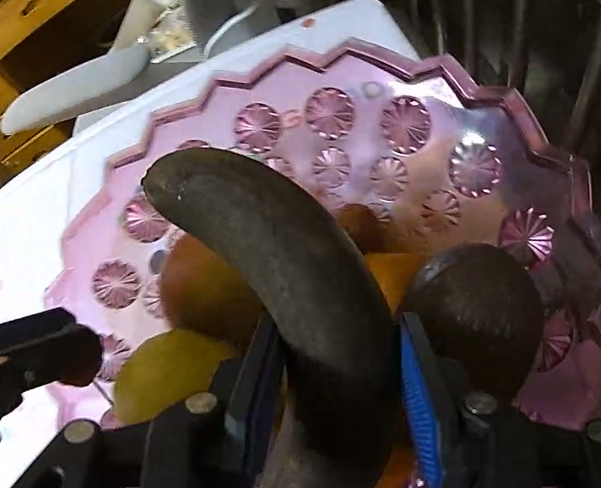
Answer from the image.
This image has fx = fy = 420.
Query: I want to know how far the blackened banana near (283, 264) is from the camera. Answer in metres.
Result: 0.11
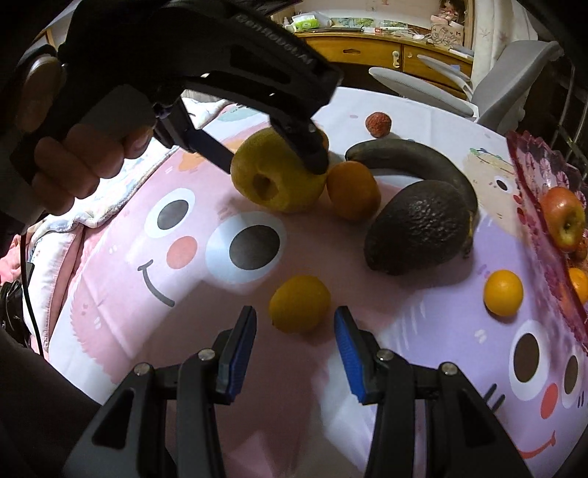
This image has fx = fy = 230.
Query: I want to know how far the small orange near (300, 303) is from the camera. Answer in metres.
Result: 0.12
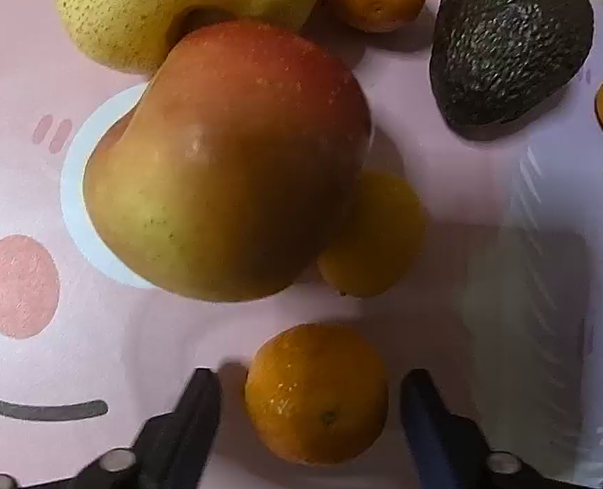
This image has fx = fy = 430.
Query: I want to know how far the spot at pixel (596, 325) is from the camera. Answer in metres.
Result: 0.15
